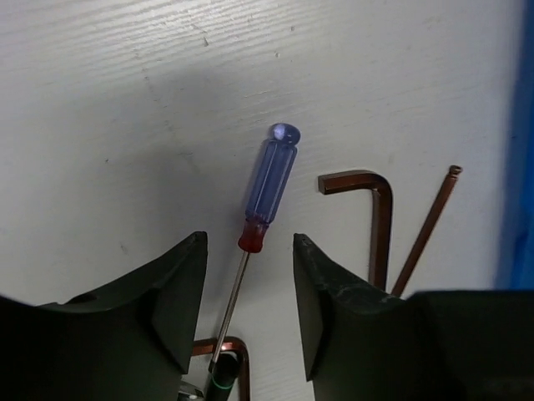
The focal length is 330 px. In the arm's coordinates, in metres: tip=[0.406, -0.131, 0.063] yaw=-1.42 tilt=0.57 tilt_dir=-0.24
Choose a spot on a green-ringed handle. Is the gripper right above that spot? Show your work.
Green-ringed handle: pixel (213, 383)
Spot straight below the gripper: (233, 205)
Error right in the picture ~ -0.020 m
Error up in the picture ~ -0.133 m
Picture right, in the arm's axes = (cos(yaw), sin(yaw)) = (cos(-1.42), sin(-1.42)) = (0.150, -0.989)
Picture up, in the arm's axes = (-sin(yaw), cos(yaw)) = (0.989, 0.150)
Move = error right * picture right + error up * picture up = -0.020 * (0.150, -0.989) + (-0.133) * (0.989, 0.150) = (-0.135, 0.000) m
Goal = tip + move = (0.406, -0.131) + (-0.135, 0.000) = (0.271, -0.131) m
Length of the move = sqrt((-0.135)**2 + 0.000**2) = 0.135 m
Lined up (within 0.02 m)? 0.135 >= 0.02, so no
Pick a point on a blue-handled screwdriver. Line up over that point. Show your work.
Blue-handled screwdriver: pixel (271, 179)
Spot straight below the gripper: (233, 205)
Error right in the picture ~ 0.020 m
Error up in the picture ~ 0.017 m
Picture right, in the arm's axes = (cos(yaw), sin(yaw)) = (cos(-1.42), sin(-1.42)) = (0.150, -0.989)
Picture up, in the arm's axes = (-sin(yaw), cos(yaw)) = (0.989, 0.150)
Move = error right * picture right + error up * picture up = 0.020 * (0.150, -0.989) + 0.017 * (0.989, 0.150) = (0.020, -0.017) m
Goal = tip + move = (0.406, -0.131) + (0.020, -0.017) = (0.426, -0.148) m
Length of the move = sqrt(0.020**2 + (-0.017)**2) = 0.026 m
Lined up before the move (within 0.02 m)? 0.026 >= 0.02, so no
